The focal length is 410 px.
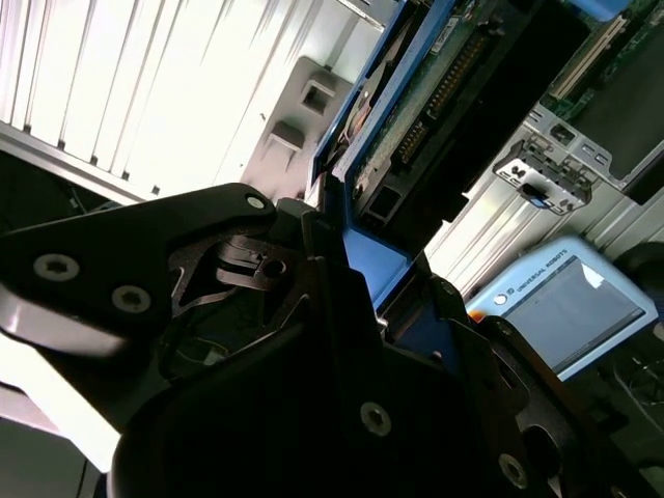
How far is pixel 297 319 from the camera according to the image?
0.094m

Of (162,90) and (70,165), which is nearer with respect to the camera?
(162,90)

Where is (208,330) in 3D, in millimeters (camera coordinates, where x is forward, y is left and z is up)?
(1708, 511, -349)

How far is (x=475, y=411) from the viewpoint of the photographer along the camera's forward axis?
0.080 m

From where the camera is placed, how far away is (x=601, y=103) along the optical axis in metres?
0.425

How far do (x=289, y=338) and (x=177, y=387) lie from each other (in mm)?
25

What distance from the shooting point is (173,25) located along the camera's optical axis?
0.428 meters

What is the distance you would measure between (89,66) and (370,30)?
311 millimetres

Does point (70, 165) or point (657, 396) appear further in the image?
point (657, 396)

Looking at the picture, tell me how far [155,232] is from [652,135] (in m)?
0.394

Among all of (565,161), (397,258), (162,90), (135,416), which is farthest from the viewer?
(162,90)

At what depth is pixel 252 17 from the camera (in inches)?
16.68

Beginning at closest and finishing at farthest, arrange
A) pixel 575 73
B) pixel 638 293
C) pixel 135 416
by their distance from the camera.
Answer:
pixel 135 416 → pixel 575 73 → pixel 638 293

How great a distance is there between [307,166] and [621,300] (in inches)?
18.52

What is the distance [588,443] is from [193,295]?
0.320 ft

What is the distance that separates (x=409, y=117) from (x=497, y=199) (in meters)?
0.441

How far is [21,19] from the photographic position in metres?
0.428

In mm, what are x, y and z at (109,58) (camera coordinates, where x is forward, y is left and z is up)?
(446, 243, 207)

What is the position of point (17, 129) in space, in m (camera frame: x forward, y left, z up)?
(0.485, 0.374, 0.140)

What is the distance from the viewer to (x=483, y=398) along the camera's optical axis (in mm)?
84

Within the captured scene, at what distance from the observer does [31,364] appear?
66 mm

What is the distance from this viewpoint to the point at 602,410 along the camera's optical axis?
6.342 ft
